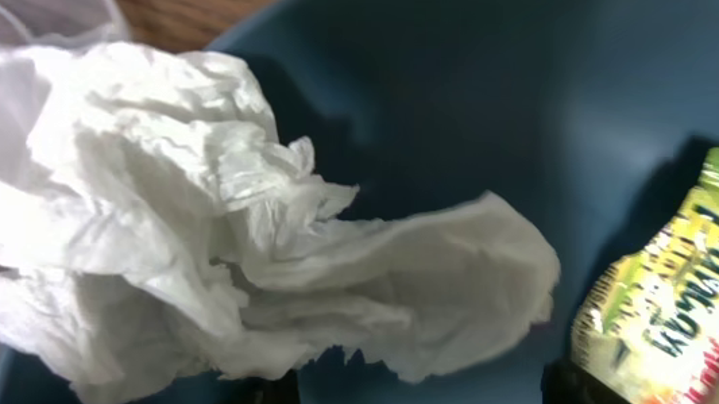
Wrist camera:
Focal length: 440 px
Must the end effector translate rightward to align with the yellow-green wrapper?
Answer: Yep
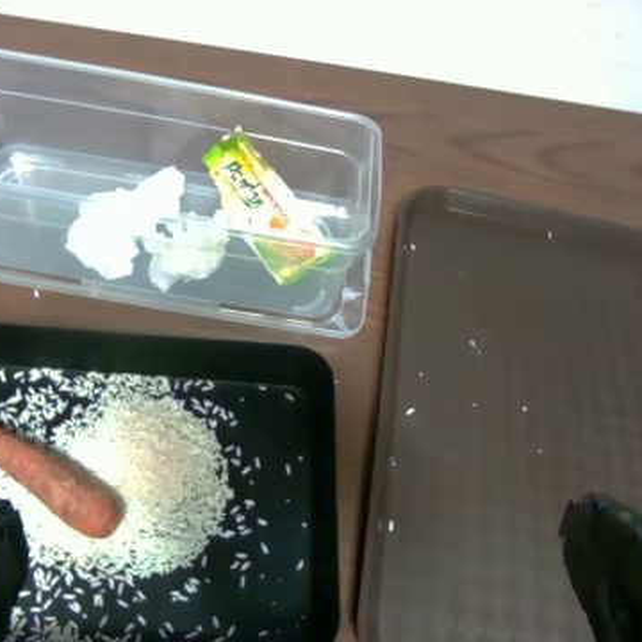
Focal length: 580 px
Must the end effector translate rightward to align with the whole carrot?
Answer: Nope
